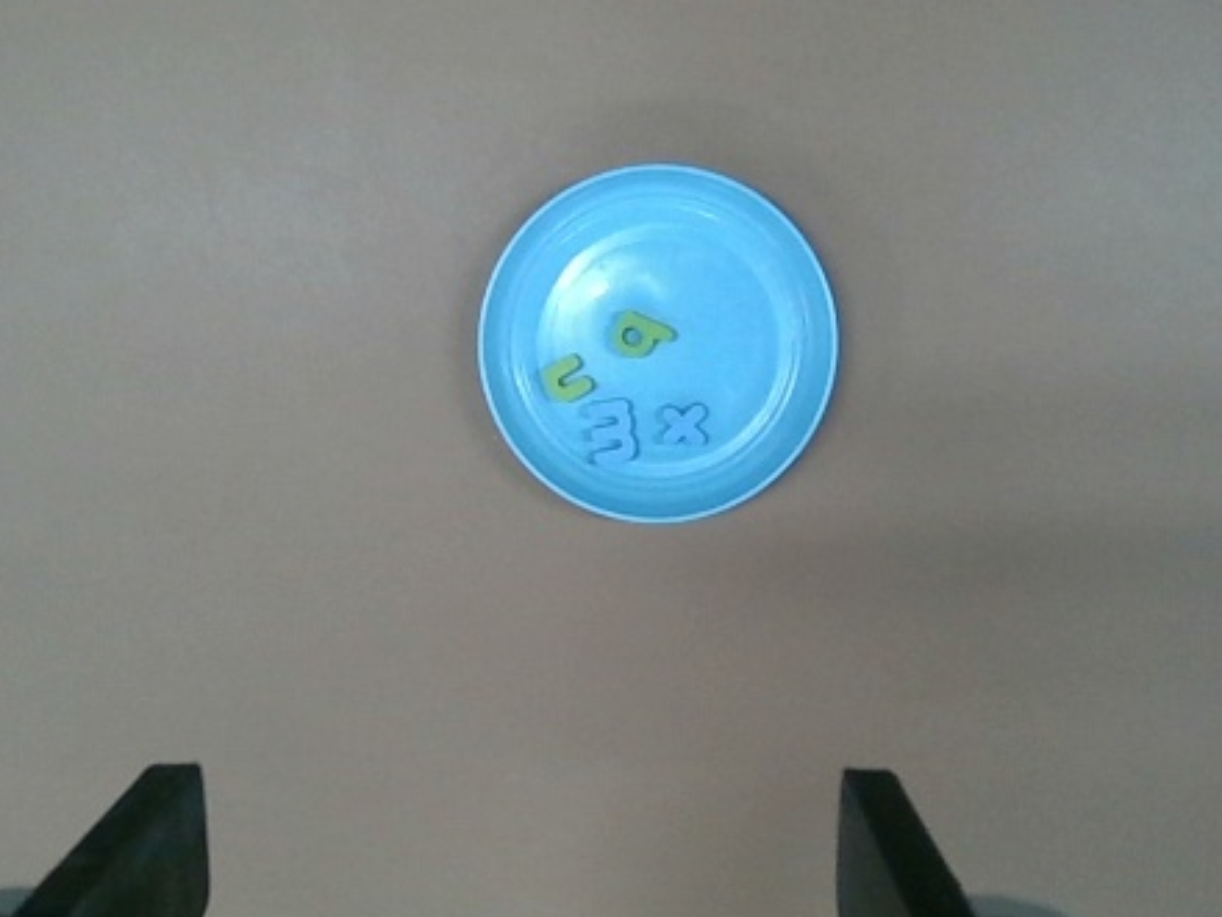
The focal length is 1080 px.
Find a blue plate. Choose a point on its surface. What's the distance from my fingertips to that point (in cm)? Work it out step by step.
Where the fingertips would meet: pixel (521, 830), depth ~ 16.4 cm
Blue plate: pixel (656, 343), depth ~ 61.9 cm
Forward = object depth - fingertip depth = 61.9 - 16.4 = 45.5 cm
Right of the fingertips ~ 4.9 cm
Down from the fingertips ~ -10.8 cm
Total distance = sqrt(forward**2 + right**2 + down**2) = sqrt(45.5**2 + 4.9**2 + (-10.8)**2) = 47.0 cm
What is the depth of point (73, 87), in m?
0.62
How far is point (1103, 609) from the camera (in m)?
0.63
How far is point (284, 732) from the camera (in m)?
0.66
